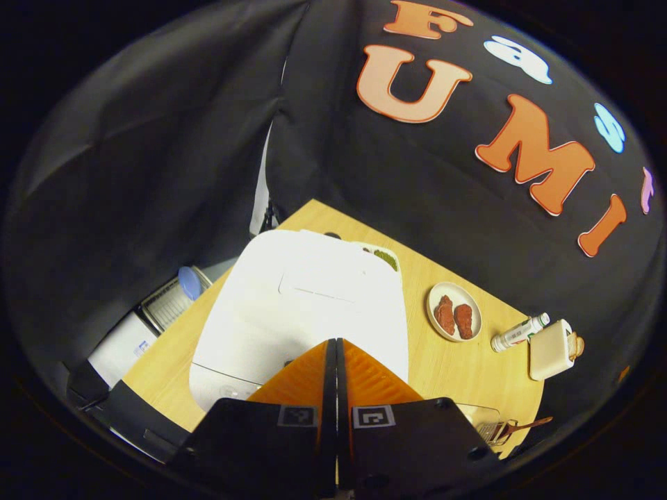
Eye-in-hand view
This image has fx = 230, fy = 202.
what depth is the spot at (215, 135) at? Close to 0.554 m.
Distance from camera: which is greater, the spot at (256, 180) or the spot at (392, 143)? The spot at (256, 180) is farther.
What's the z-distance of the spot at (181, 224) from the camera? It's roughly 0.687 m from the lens.
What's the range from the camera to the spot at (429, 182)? Roughly 0.630 m.
